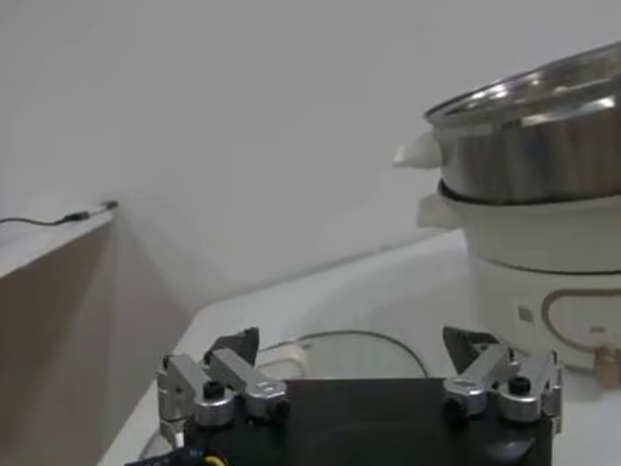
Using depth, how far is the spot at (175, 284) from the spot at (403, 296) in mm? Just the number.
=> 426
Judge whether the spot at (524, 291) lies more than 200mm away from the camera.
=> yep
Which sits further from the lens, the spot at (175, 284) or the spot at (467, 14)?
=> spot at (175, 284)
